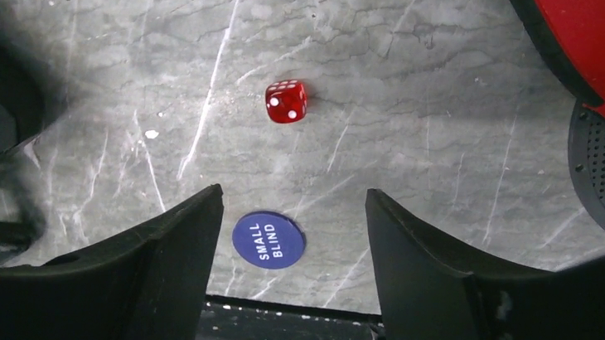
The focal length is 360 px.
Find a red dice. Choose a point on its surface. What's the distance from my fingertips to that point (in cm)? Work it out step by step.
Where the fingertips would meet: pixel (292, 193), depth ≈ 14.9 cm
Red dice: pixel (286, 96), depth ≈ 17.4 cm
Forward = object depth - fingertip depth = 17.4 - 14.9 = 2.5 cm
Right of the fingertips ≈ -0.4 cm
Down from the fingertips ≈ -4.4 cm
Total distance = sqrt(forward^2 + right^2 + down^2) = sqrt(2.5^2 + (-0.4)^2 + (-4.4)^2) = 5.1 cm
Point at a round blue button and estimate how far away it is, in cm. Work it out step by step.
Position in the image: (267, 235)
Edge pixels: (236, 224), (301, 256)
Apparent span = sqrt((301 - 236)^2 + (256 - 224)^2) = 72 px
Physical span ≈ 4.8 cm
Depth = focal length * physical span / apparent span = 360 * 4.8 / 72 = 24.0 cm
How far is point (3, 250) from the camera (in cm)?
24.8
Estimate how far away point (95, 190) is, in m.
0.238
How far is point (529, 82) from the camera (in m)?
0.173
